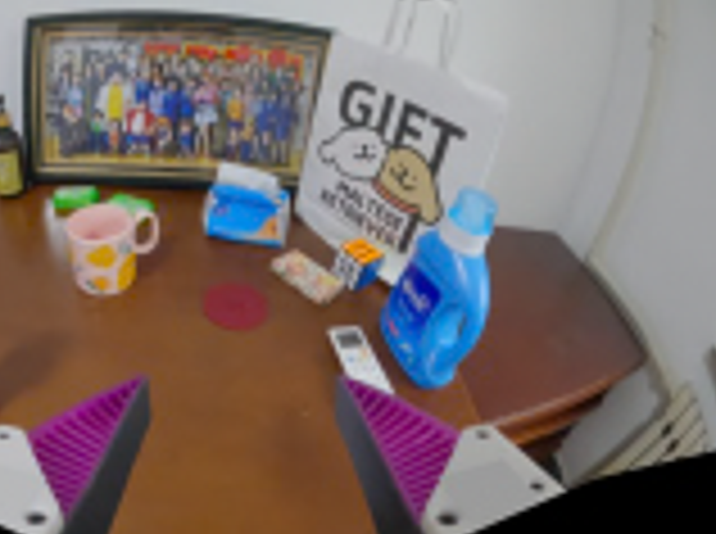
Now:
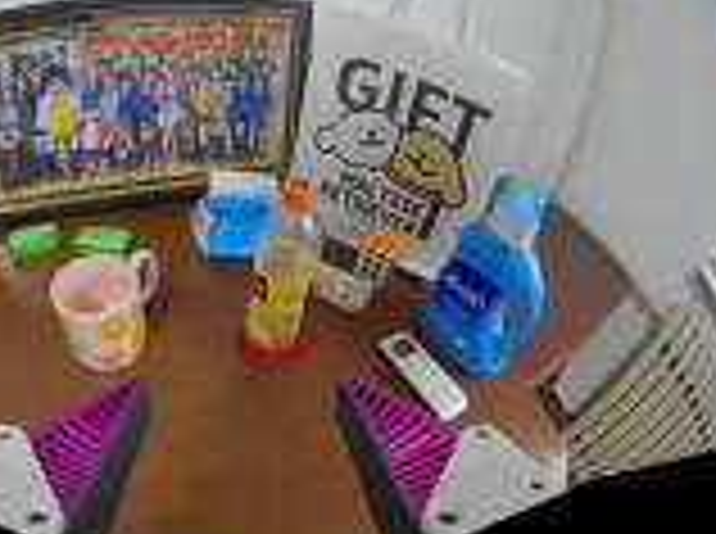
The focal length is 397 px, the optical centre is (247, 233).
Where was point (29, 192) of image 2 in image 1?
[82, 160]
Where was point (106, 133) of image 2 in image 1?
[151, 123]
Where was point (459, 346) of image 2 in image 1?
[406, 351]
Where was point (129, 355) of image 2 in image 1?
[113, 286]
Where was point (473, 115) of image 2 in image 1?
[448, 134]
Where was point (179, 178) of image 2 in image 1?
[207, 171]
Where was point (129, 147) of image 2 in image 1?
[168, 138]
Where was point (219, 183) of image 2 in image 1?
[226, 172]
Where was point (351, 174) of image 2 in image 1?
[345, 184]
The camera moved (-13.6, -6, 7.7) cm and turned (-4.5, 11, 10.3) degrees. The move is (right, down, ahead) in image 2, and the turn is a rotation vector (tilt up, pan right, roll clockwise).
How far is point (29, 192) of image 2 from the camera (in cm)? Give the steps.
Match in image 1: (82, 160)
Lens distortion: too large to triangulate
Depth ≈ 58.1 cm
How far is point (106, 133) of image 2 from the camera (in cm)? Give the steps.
Match in image 1: (151, 123)
Lens distortion: too large to triangulate
Depth ≈ 58.8 cm
